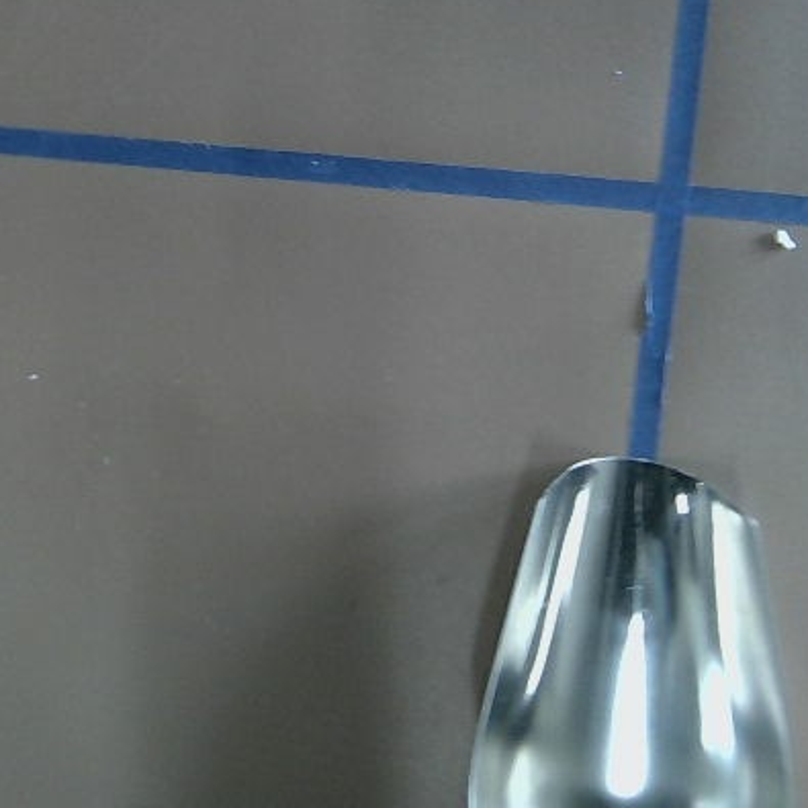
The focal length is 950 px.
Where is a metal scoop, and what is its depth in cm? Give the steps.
Location: (633, 694)
Endpoints: (502, 633), (770, 633)
Apparent span = 770 - 502 = 268 px
True span ≈ 8.8 cm
Depth = focal length × true span / apparent span = 950 × 8.8 / 268 = 31.2 cm
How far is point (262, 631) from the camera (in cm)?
33.4
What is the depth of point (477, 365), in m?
0.329
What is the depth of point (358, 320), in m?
0.332
